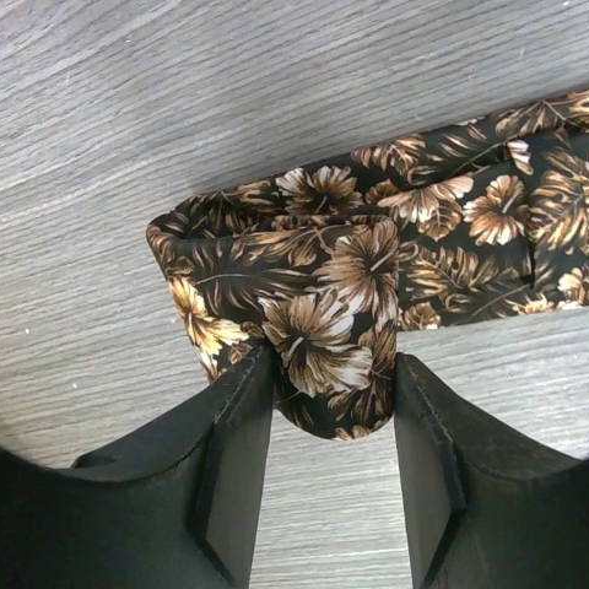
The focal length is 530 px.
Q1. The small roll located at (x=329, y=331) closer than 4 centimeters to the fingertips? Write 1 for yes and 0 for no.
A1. 1

